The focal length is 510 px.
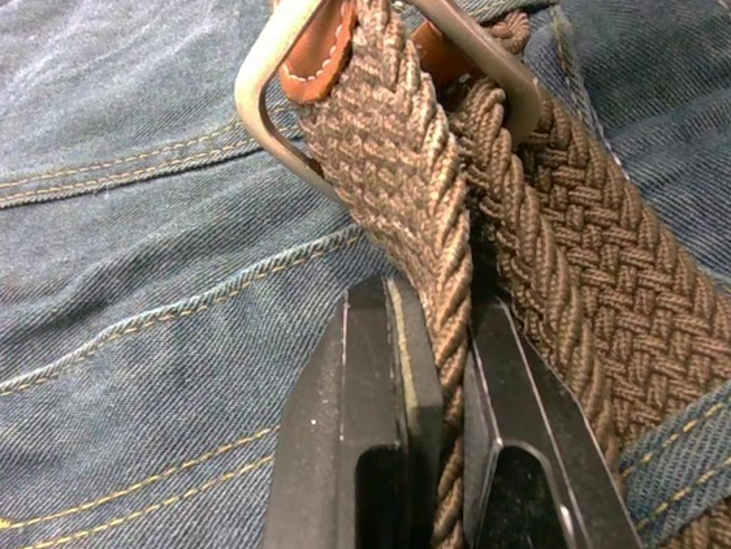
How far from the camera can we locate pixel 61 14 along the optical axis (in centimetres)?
22.2

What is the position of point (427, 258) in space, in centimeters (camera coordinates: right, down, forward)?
(0.8, -0.2, 6.9)

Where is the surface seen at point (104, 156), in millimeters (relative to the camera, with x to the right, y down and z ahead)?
(-80, -36, 159)

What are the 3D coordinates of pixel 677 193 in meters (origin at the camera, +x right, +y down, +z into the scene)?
(0.063, -0.016, 0.101)

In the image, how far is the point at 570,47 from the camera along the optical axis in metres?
0.117

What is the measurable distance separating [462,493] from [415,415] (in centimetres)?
1.2

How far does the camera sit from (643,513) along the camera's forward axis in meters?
0.067

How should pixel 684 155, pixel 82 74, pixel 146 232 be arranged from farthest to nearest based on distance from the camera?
pixel 82 74
pixel 146 232
pixel 684 155

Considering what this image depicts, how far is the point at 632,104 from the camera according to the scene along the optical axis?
0.114m

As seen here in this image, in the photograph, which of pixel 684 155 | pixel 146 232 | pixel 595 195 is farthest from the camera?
pixel 146 232

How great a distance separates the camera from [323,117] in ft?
0.276

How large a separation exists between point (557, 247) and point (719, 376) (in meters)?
0.029

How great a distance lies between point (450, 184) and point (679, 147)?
0.231ft

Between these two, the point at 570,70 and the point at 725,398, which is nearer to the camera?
the point at 725,398

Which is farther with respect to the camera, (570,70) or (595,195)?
(570,70)

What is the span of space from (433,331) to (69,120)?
166 mm

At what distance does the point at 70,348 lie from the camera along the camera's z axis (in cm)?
12.1

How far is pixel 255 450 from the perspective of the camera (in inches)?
3.87

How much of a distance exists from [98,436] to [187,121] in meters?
0.093

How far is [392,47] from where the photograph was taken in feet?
0.230

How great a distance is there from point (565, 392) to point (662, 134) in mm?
77

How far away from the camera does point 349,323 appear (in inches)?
2.71

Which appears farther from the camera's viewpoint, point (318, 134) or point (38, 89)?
point (38, 89)
